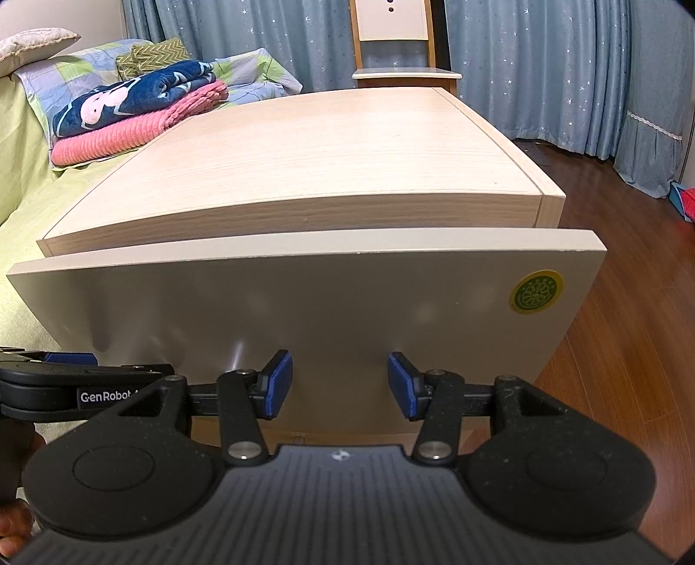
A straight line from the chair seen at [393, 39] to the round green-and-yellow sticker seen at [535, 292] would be 1441mm long.
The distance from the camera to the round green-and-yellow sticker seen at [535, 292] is 117mm.
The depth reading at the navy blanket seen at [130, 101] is 601mm.
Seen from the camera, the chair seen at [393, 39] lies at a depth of 1087mm.
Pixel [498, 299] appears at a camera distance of 120mm.
